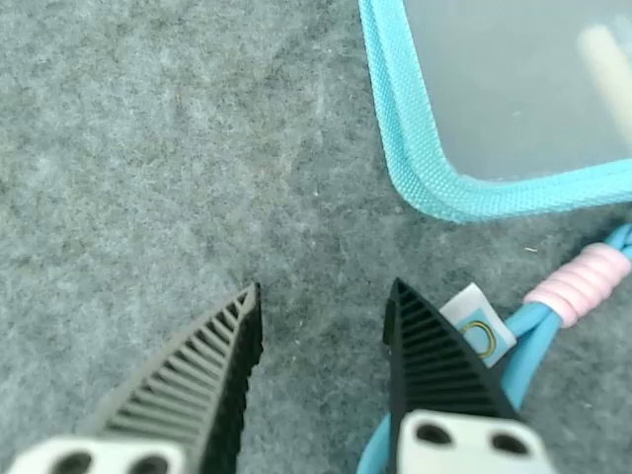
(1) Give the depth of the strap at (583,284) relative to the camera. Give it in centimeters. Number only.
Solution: 13.5
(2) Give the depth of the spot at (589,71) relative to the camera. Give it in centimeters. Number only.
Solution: 15.1
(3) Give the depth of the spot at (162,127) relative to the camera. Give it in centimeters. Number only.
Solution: 15.9
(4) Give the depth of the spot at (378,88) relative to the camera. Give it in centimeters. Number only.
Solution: 15.4
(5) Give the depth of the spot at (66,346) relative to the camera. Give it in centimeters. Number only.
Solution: 14.8
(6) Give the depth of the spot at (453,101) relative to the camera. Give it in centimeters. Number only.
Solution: 15.2
